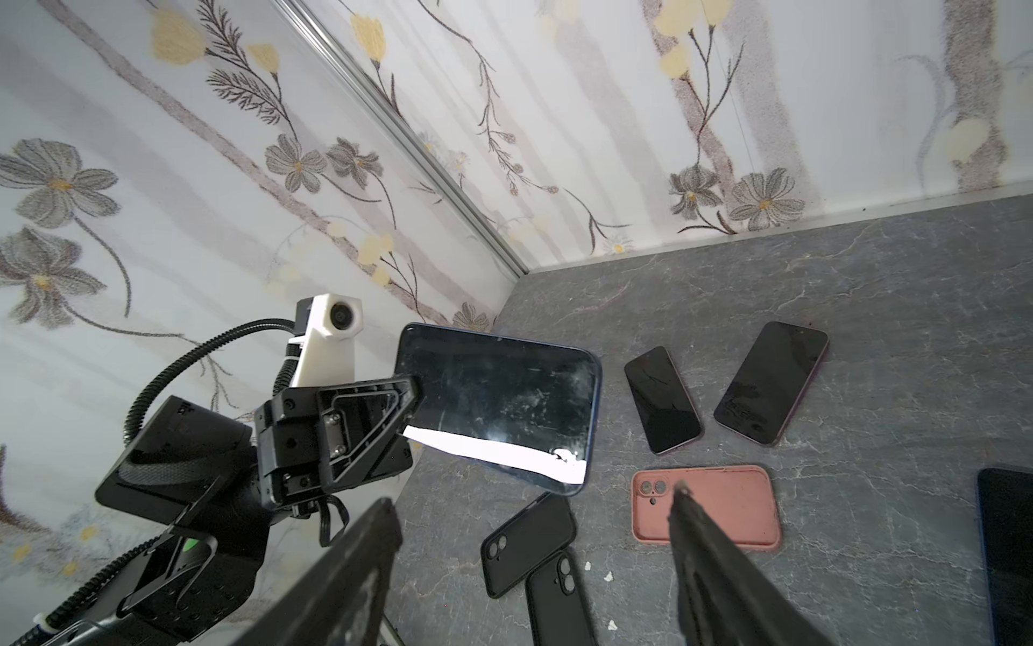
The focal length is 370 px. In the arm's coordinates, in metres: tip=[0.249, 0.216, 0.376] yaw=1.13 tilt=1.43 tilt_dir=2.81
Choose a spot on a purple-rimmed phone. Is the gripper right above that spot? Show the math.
Purple-rimmed phone: pixel (771, 383)
Where the gripper would land: below the picture
Error right in the picture: about 0.090 m
Error up in the picture: about 0.244 m
Picture right, in the arm's axes = (cos(yaw), sin(yaw)) = (cos(1.13), sin(1.13)) = (0.427, 0.904)
Picture up, in the arm's axes = (-sin(yaw), cos(yaw)) = (-0.904, 0.427)
Move = error right * picture right + error up * picture up = 0.090 * (0.427, 0.904) + 0.244 * (-0.904, 0.427) = (-0.182, 0.186) m
New position = tip + move = (0.249, 0.216) + (-0.182, 0.186) = (0.067, 0.402) m
Length of the move = sqrt((-0.182)^2 + 0.186^2) = 0.260 m
Lined up (within 0.02 m)? 0.260 >= 0.02, so no
